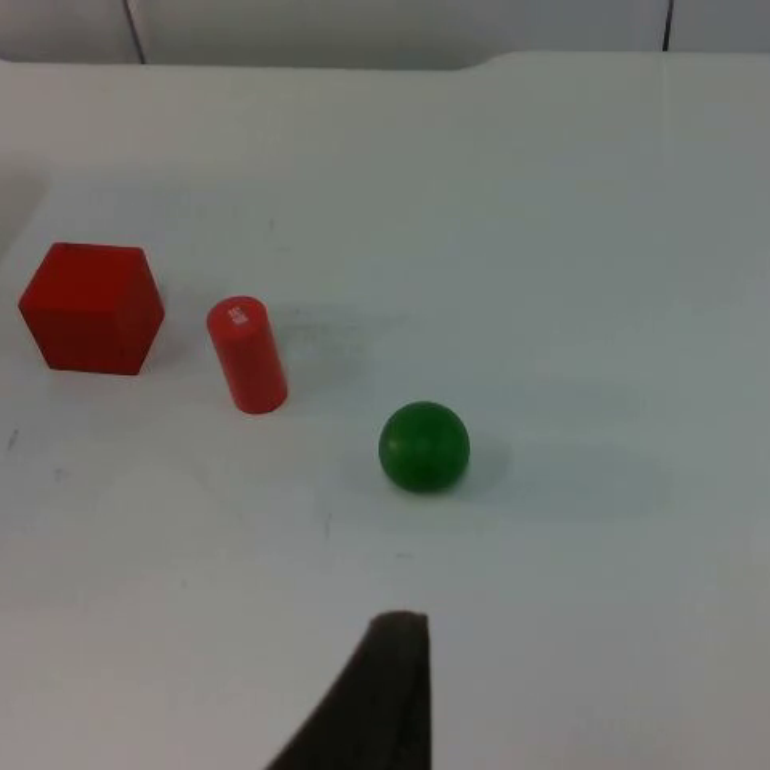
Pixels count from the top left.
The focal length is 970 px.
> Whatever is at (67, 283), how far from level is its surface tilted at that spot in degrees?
2
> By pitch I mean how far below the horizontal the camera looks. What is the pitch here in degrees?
47
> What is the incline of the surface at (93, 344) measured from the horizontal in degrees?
88
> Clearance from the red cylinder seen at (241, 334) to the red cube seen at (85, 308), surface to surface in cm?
5.7
